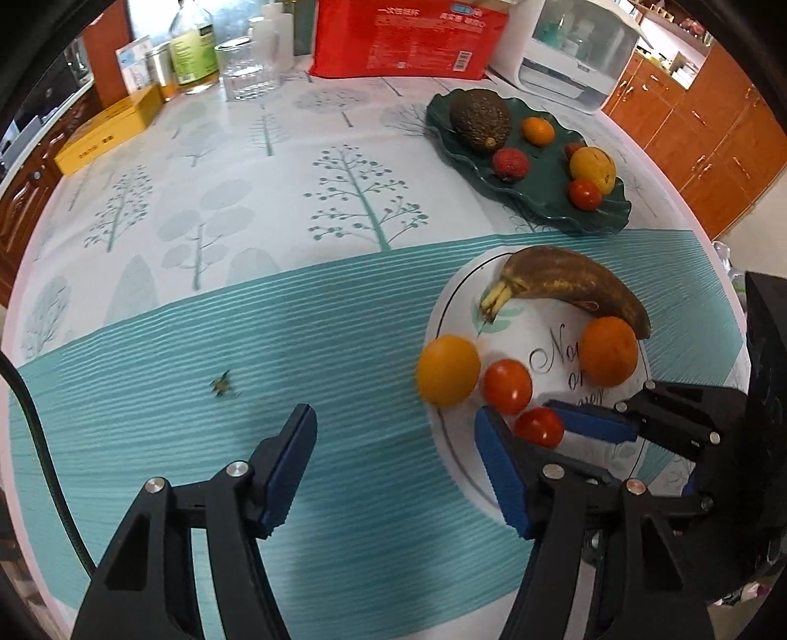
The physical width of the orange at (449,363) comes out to 0.031 m.
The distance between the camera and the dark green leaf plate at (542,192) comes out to 0.234 m.
